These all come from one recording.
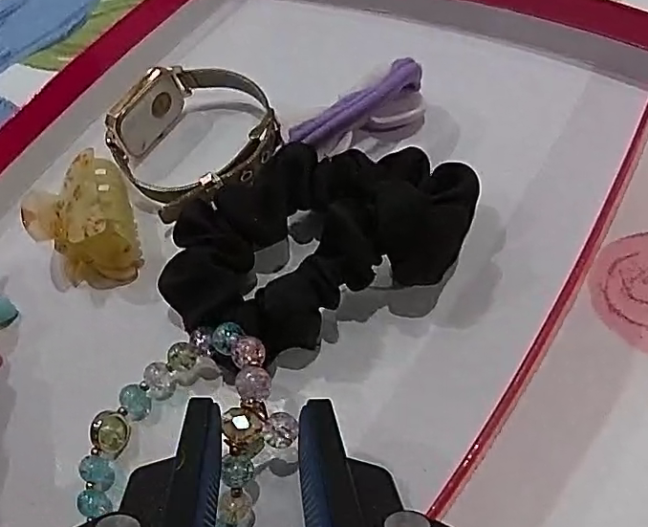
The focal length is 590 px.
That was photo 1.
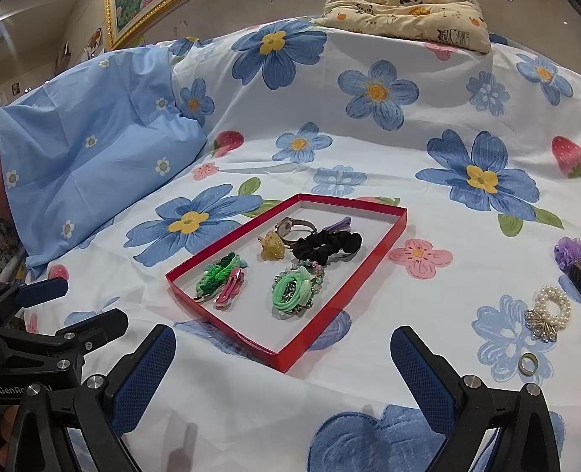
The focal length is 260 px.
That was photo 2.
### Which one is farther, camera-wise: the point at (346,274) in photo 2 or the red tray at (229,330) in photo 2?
the point at (346,274) in photo 2

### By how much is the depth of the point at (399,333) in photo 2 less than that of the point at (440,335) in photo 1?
52 millimeters

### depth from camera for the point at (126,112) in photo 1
200 millimeters

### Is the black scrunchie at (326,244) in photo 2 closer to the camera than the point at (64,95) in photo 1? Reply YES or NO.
NO

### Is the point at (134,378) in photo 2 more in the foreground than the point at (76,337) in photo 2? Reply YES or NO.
YES

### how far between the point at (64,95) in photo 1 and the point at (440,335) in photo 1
183 millimeters

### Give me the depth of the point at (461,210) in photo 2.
354 millimeters

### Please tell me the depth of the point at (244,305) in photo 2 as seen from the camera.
278 millimeters

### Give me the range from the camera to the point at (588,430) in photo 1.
125 millimeters

